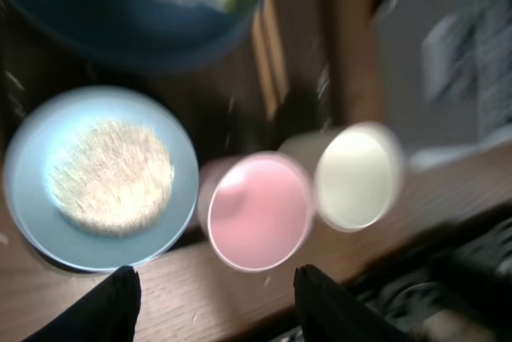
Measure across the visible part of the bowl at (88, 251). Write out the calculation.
Physical size ≈ 12.0 cm
Edges: (7, 201), (195, 156)
Size in the image = √((195 − 7)² + (201 − 156)²) = 193 px
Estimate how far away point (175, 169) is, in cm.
24.9
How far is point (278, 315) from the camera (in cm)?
31.7
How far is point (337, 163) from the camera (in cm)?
21.7
